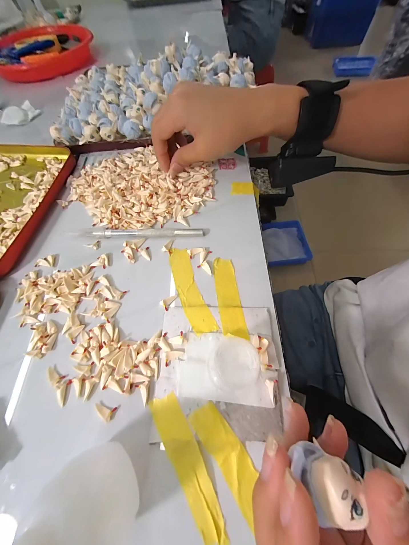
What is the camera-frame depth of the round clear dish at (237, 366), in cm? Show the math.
Edges: (233, 336), (233, 390)
Actual size across the view ≈ 4.1 cm
Size in the image = 390 − 336 = 54 px
Focal length ≈ 210 px
Depth = focal length × actual size / size in the image = 210 × 4.1 / 54 = 15.9 cm
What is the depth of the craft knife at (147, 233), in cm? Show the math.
Edges: (74, 233), (205, 233)
Actual size across the view ≈ 14.0 cm
Size in the image = 205 − 74 = 131 px
Depth = focal length × actual size / size in the image = 210 × 14.0 / 131 = 22.4 cm
